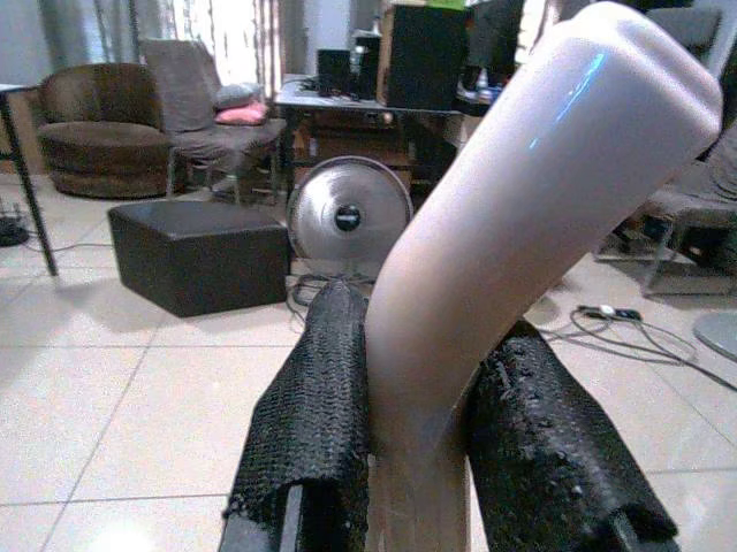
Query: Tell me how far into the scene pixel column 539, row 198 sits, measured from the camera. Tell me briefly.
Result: That's 2.4 inches.
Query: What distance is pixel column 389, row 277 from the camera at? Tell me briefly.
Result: 2.9 inches from the camera.
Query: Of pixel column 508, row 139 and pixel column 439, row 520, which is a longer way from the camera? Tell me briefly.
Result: Pixel column 439, row 520 is more distant.
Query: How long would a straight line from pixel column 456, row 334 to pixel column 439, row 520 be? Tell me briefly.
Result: Around 1.6 inches, point to point.
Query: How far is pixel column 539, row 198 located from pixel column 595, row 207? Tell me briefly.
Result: Somewhere around 0.3 inches.
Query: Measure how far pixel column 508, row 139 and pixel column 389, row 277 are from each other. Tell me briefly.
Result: It comes to 1.0 inches.
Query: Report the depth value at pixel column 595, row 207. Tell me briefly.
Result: Estimated at 2.4 inches.
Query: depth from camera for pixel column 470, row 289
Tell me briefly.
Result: The depth is 2.5 inches.
